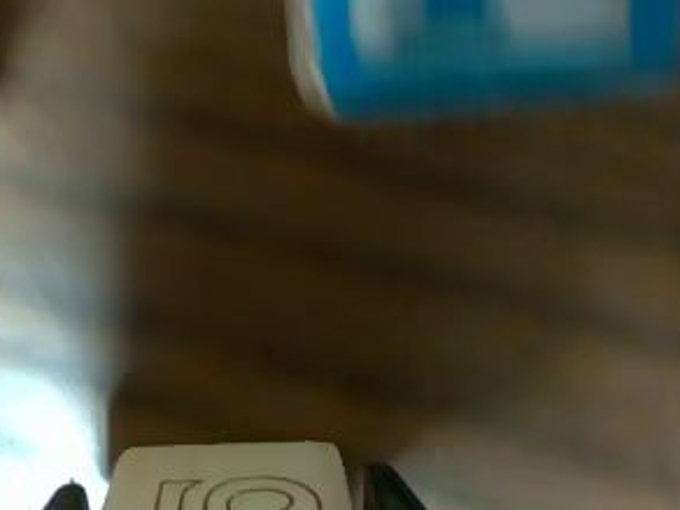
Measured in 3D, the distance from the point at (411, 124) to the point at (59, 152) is 4.4 cm.
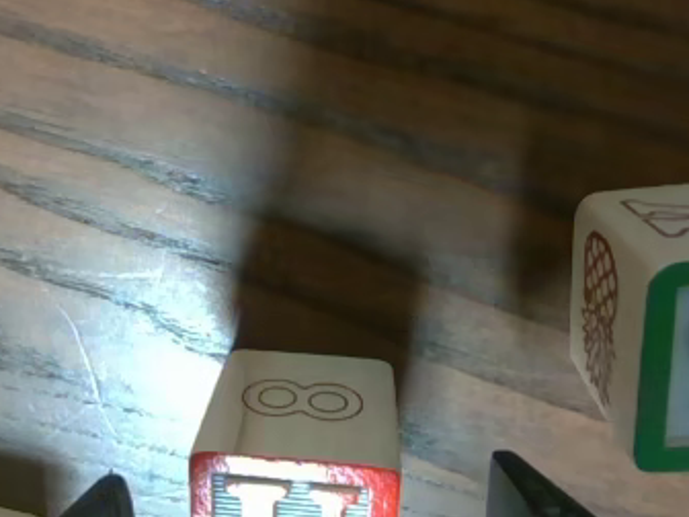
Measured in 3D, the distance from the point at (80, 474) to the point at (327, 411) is 6.1 cm.
